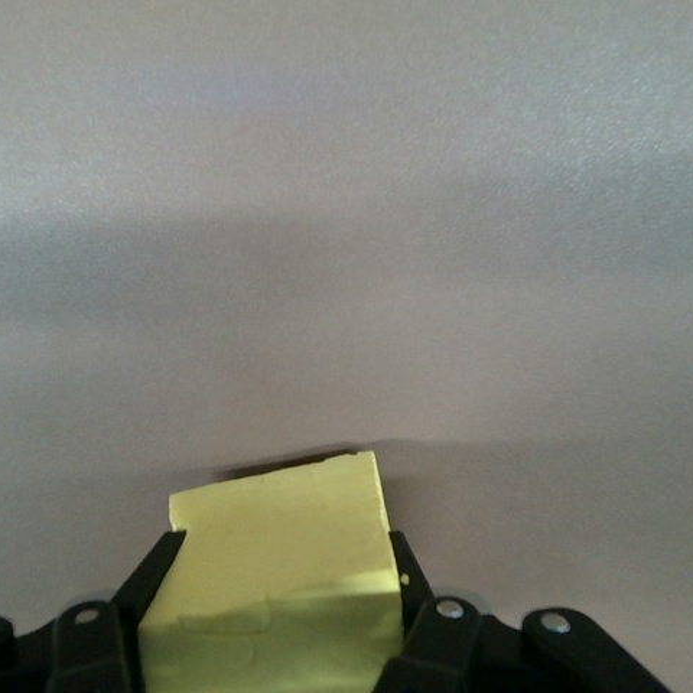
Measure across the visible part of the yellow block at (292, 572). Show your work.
Physical span ~ 5.4 cm
Edges: (169, 572), (396, 572)
Span in the image = 396 - 169 = 227 px
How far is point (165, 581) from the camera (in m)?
0.129
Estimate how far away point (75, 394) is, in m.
0.184
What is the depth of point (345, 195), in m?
0.164
